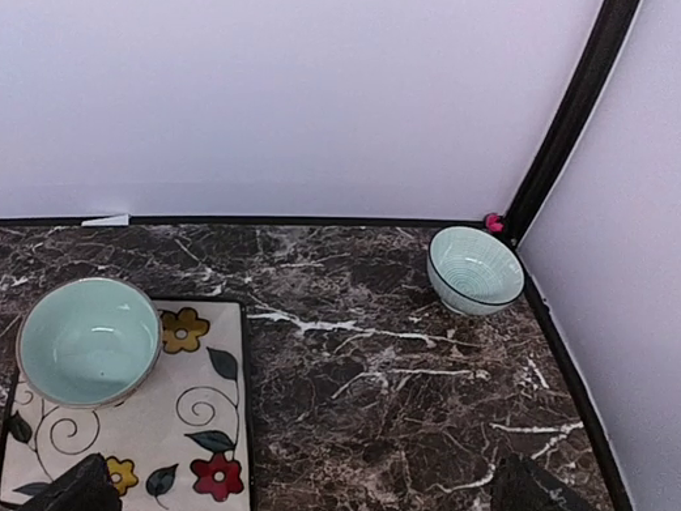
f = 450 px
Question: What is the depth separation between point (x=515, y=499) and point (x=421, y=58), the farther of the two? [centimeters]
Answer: 36 cm

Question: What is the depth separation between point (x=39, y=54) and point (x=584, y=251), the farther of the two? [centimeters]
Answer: 18 cm

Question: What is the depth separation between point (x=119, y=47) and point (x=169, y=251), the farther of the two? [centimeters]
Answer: 9 cm

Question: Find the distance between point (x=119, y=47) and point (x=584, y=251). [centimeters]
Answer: 59 cm

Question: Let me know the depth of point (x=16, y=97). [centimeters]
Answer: 37 cm

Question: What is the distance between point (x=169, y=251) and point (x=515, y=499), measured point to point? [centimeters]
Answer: 45 cm

